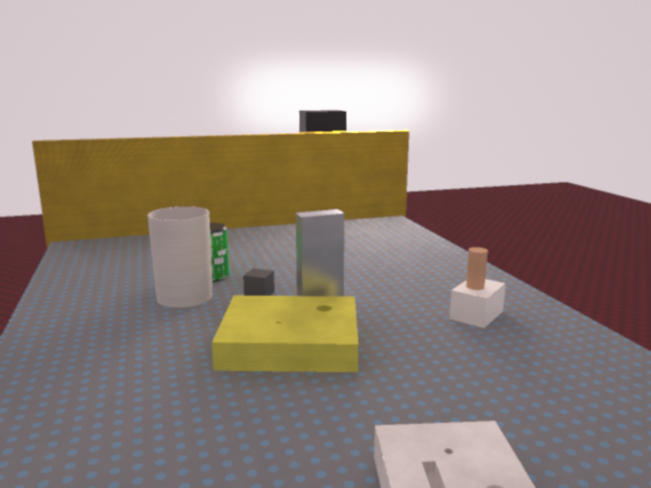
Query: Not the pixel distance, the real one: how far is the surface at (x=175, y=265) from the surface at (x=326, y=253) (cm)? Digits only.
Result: 27.3
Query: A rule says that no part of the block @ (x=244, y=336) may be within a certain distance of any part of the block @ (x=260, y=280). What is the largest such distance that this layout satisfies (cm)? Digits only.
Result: 9.0
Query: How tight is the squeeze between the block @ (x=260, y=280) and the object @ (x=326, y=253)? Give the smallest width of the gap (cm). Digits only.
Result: 8.4
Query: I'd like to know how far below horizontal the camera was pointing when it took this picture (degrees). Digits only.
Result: 17
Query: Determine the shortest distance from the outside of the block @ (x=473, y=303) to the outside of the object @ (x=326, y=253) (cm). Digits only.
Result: 18.7
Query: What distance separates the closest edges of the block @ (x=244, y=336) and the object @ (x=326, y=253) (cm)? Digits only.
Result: 0.7
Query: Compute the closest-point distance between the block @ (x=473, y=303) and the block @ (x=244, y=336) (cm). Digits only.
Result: 16.8
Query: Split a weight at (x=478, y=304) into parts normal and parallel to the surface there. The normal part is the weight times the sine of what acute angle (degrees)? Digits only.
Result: 0
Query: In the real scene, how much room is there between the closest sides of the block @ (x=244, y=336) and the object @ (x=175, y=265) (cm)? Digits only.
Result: 10.0
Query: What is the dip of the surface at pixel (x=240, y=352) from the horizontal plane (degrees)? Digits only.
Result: 90
